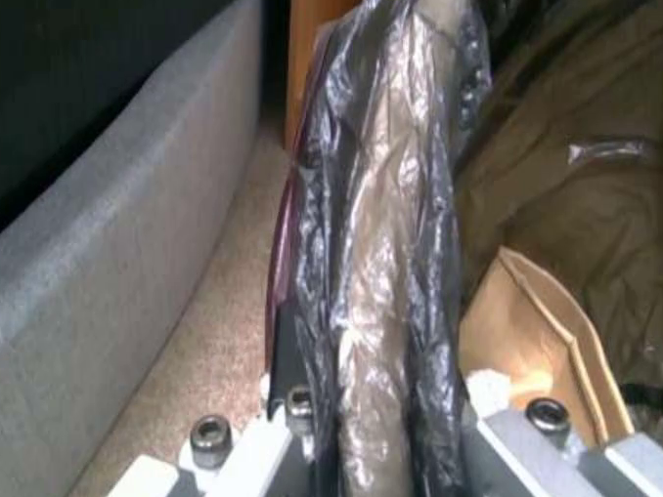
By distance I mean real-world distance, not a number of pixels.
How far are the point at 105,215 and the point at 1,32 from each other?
0.11m

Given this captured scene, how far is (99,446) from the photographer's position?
41.4 centimetres

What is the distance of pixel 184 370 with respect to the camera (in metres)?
0.48

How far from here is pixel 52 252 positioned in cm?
30.8

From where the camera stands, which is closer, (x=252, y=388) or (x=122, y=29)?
(x=122, y=29)

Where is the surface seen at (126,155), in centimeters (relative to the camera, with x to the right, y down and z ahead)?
(-16.3, -5.5, 37.2)

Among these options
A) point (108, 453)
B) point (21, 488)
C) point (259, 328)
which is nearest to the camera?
point (21, 488)

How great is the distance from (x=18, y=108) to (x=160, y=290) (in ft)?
0.63

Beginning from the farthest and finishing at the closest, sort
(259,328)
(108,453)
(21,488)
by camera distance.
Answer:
(259,328)
(108,453)
(21,488)

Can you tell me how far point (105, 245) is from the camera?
0.35 meters

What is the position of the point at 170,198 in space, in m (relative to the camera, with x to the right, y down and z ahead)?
(-0.148, -0.034, 0.431)

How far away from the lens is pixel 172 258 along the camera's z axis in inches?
18.07

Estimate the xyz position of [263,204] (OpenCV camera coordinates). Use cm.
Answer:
(-9.0, -4.3, 62.5)

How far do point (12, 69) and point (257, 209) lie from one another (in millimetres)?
360

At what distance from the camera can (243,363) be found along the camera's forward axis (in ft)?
1.61

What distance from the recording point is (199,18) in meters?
0.47

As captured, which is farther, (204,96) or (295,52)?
(295,52)

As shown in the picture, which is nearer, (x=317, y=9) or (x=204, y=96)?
(x=204, y=96)

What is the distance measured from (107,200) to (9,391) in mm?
117

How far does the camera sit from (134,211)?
374mm

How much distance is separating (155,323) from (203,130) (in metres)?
0.15

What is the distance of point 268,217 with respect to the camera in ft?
2.02

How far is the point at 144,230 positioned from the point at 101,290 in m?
0.06
